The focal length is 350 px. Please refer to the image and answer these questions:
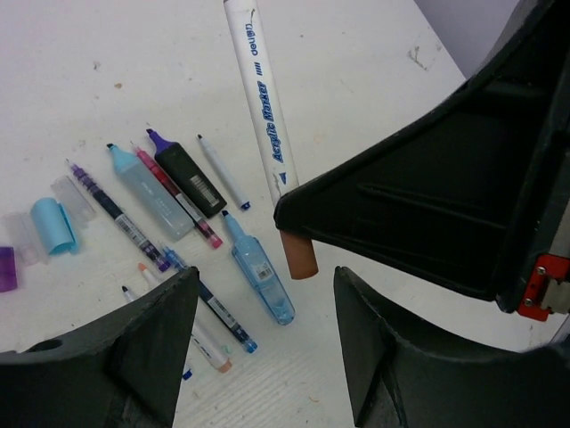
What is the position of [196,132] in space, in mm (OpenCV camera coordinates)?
(-94, -84, 346)

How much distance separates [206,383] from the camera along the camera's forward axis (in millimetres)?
275

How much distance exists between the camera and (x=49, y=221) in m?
0.252

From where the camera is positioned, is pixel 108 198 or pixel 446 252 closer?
pixel 446 252

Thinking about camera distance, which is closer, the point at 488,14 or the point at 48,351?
the point at 48,351

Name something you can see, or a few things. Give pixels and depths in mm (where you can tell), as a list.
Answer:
- purple cap [5, 268]
- white marker [258, 98]: 136 mm

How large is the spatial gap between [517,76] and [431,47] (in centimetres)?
56.5

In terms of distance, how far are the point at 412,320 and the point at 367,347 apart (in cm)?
1.4

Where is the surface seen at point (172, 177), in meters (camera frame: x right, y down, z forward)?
(-0.107, -0.035, 0.313)

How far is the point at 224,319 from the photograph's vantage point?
290 millimetres

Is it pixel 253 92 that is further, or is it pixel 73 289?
pixel 73 289

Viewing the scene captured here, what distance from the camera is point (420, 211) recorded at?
118 millimetres

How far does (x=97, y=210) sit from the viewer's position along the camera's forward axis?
28.5cm

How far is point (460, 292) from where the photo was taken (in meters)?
0.111

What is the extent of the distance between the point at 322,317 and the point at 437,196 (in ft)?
0.798

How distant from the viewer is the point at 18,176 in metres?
0.270

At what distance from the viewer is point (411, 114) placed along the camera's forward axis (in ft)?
1.623
